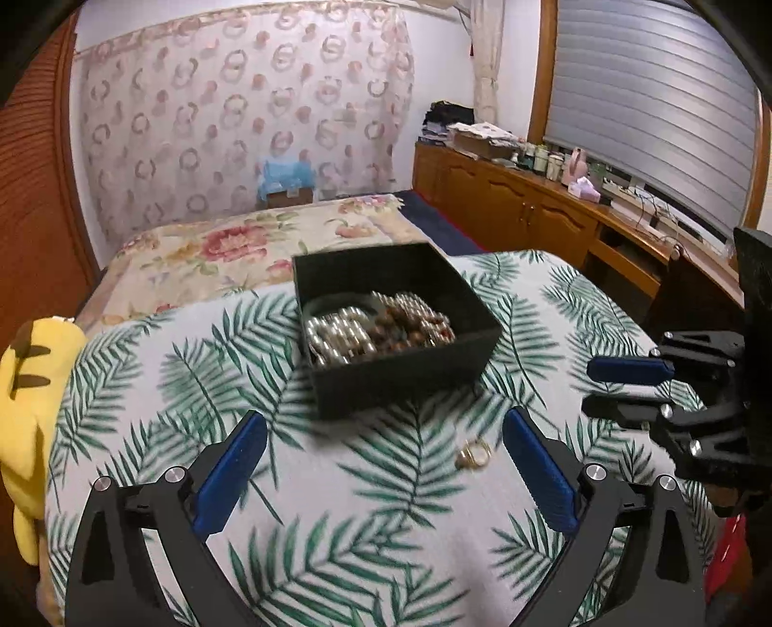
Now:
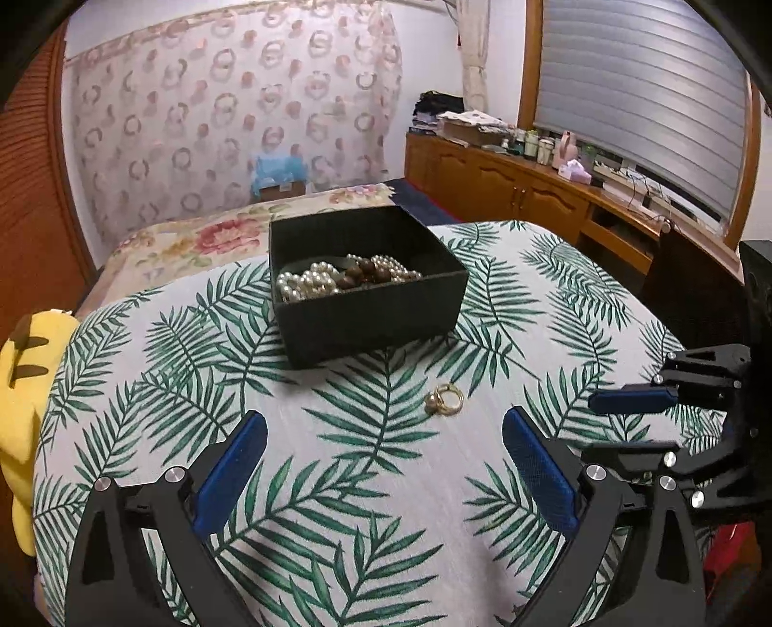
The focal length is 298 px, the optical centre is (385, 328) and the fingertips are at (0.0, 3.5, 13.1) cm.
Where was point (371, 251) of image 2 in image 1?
[395, 288]
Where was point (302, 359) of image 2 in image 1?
[332, 411]
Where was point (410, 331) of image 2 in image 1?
[439, 382]
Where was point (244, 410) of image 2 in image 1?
[274, 463]
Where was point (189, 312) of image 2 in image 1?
[205, 346]
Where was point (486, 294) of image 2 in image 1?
[509, 338]
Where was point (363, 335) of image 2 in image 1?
[393, 386]
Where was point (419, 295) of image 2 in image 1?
[452, 353]
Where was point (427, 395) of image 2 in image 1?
[457, 450]
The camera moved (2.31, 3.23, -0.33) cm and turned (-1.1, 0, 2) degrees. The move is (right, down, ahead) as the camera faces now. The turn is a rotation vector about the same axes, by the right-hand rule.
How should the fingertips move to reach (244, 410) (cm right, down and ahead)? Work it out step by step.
Same point in image 1: (274, 463)
Lens distortion: too large to triangulate
Estimated depth ≈ 16.8 cm
Right of the camera ≈ -9.0 cm
Down from the camera ≈ 5.2 cm
Offset = (right, down, depth) - fingertips = (-9.0, 5.2, 16.8) - (0.0, 3.5, 13.1) = (-9.0, 1.7, 3.7) cm
Would the fingertips close on that exact spot? no
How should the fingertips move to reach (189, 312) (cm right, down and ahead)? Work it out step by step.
Same point in image 1: (205, 346)
Lens distortion: too large to triangulate
Estimated depth ≈ 23.3 cm
Right of the camera ≈ -18.3 cm
Down from the camera ≈ -1.5 cm
Offset = (right, down, depth) - fingertips = (-18.3, -1.5, 23.3) - (0.0, 3.5, 13.1) = (-18.3, -5.0, 10.2) cm
Would the fingertips close on that exact spot? no
